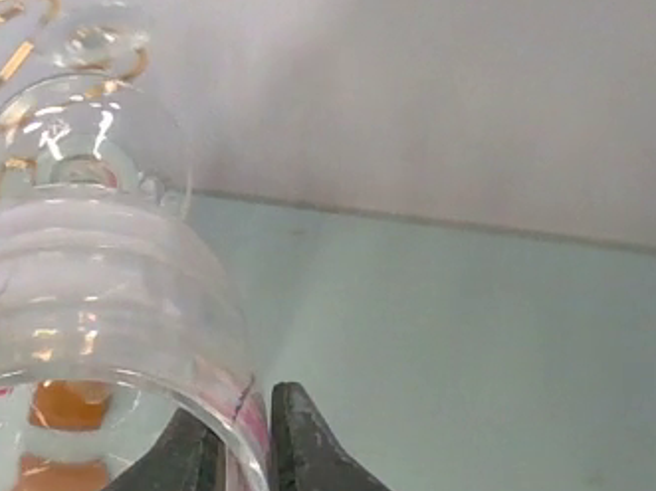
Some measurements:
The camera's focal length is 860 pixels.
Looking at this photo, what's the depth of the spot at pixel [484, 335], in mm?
758 mm
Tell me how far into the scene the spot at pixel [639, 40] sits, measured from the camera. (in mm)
737 mm
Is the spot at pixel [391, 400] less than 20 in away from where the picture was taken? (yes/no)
no
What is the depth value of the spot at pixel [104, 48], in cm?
45.4 cm
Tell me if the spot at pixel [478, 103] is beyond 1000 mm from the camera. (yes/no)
no
